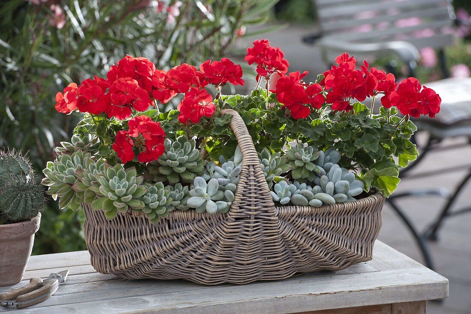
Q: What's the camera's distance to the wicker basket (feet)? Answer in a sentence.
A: The picture puts the wicker basket at a depth of 4.4 ft.
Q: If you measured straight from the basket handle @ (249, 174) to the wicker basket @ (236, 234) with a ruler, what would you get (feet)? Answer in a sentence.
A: The actual distance between the basket handle @ (249, 174) and the wicker basket @ (236, 234) is close to 0.3 ft.
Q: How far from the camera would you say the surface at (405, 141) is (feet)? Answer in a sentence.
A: The z-distance from the camera to the surface at (405, 141) is 4.8 ft.
